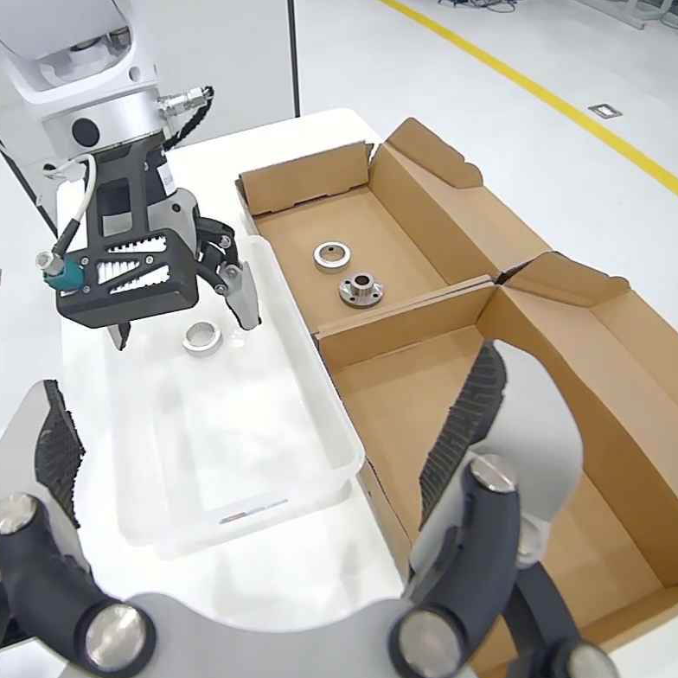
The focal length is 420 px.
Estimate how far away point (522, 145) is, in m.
1.841
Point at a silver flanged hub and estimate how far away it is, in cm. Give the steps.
Position in the image: (360, 288)
Edge pixels: (339, 290), (382, 290)
Size in pixels = 382 - 339 = 43 px
True size ≈ 5.5 cm
Depth = focal length · true size / size in pixels = 420 · 5.5 / 43 = 53.7 cm
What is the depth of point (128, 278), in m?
0.202
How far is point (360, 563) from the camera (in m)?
0.369
